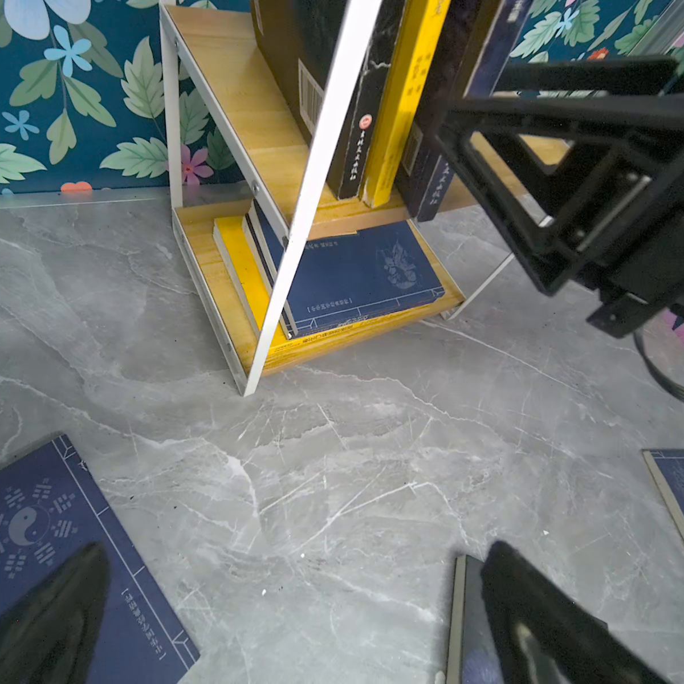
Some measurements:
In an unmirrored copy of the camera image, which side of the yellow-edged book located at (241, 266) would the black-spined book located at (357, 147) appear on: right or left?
Right
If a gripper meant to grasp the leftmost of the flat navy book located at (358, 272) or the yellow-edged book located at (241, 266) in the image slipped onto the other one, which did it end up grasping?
The flat navy book
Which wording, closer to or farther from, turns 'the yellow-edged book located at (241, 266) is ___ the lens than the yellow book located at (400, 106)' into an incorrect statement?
Closer to
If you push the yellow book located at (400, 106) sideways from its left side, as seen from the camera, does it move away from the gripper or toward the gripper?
Away from the gripper
